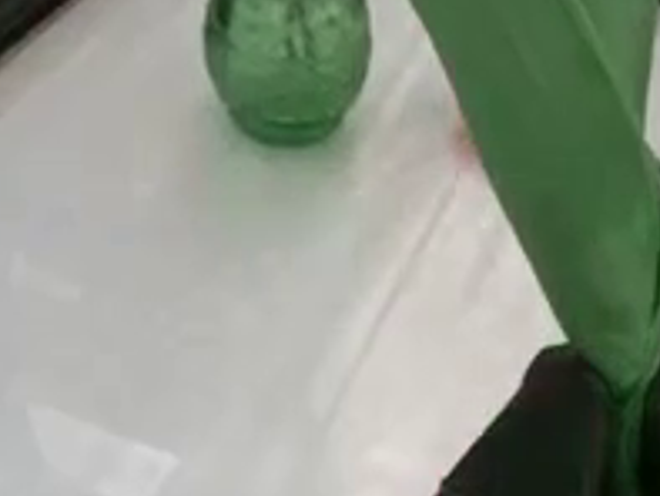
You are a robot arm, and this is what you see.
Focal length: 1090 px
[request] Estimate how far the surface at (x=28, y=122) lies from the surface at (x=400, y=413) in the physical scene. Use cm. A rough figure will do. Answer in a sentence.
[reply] The vector from the surface at (x=400, y=413) to the surface at (x=28, y=122) has a length of 22 cm.
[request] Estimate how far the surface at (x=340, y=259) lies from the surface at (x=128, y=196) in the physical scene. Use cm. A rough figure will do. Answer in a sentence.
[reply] The vector from the surface at (x=128, y=196) to the surface at (x=340, y=259) has a length of 10 cm.
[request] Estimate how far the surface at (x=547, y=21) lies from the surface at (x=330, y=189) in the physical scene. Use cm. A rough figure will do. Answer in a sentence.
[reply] The vector from the surface at (x=330, y=189) to the surface at (x=547, y=21) has a length of 40 cm.
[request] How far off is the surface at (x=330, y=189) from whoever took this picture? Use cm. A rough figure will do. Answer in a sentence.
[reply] The range from the camera to the surface at (x=330, y=189) is 50 cm.
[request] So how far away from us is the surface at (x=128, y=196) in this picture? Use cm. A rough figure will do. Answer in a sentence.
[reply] The distance from the camera to the surface at (x=128, y=196) comes out to 49 cm.
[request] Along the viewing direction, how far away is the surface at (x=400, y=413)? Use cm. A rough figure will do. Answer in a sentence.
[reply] The estimated depth of the surface at (x=400, y=413) from the camera is 43 cm.
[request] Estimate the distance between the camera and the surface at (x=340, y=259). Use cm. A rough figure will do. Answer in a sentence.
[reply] The surface at (x=340, y=259) appears at a camera distance of 47 cm.
